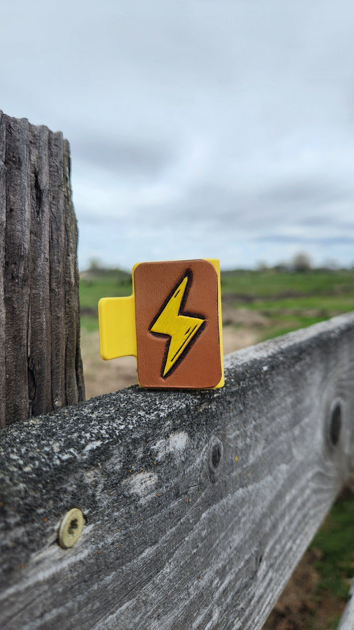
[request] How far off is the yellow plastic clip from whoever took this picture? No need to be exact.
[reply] Around 19cm.
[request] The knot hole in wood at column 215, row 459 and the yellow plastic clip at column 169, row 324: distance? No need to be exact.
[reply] I get 5cm.
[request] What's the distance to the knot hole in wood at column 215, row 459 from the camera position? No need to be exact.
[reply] 19cm, roughly.
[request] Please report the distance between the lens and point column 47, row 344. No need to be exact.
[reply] 18cm or so.
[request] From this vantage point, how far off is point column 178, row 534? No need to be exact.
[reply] Around 17cm.
